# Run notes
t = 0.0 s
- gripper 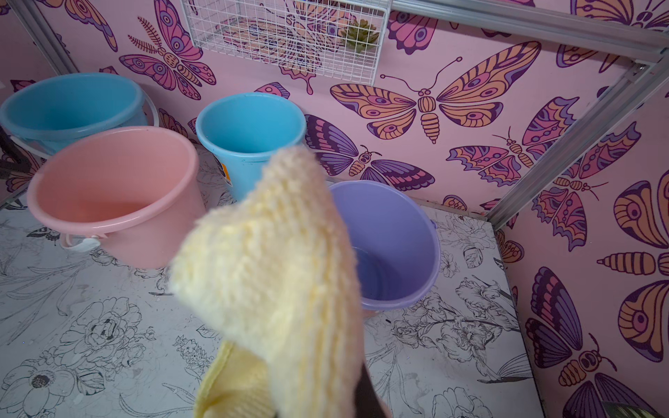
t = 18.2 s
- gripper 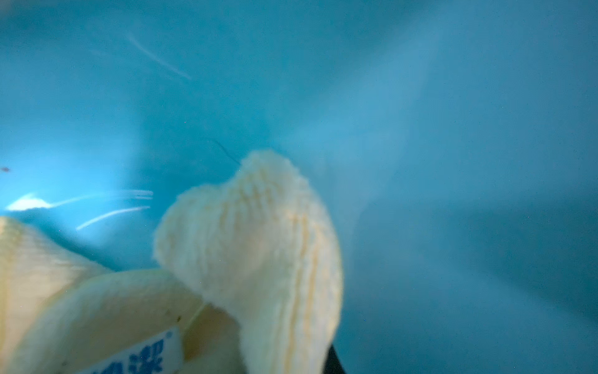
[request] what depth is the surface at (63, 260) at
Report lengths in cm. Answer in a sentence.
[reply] It's about 9.1 centimetres away.
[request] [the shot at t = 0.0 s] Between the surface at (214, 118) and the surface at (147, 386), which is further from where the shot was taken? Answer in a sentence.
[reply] The surface at (214, 118) is farther.
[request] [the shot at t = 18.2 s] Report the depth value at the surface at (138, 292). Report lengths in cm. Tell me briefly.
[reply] 9.1 centimetres, roughly.
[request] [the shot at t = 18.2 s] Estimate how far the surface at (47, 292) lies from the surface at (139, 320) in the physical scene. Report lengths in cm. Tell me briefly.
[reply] Around 4.0 centimetres, point to point.
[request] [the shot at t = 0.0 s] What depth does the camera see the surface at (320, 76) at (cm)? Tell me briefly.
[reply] 51.0 centimetres.
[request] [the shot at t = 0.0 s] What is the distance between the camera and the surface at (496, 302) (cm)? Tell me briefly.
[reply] Looks like 49.9 centimetres.
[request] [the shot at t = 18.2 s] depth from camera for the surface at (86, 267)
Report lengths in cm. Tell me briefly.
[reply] 9.4 centimetres.
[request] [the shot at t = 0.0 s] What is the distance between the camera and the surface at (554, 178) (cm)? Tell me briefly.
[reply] 51.2 centimetres.
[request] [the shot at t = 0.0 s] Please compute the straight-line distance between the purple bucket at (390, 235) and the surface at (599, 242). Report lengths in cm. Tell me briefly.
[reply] 34.8 centimetres or so.
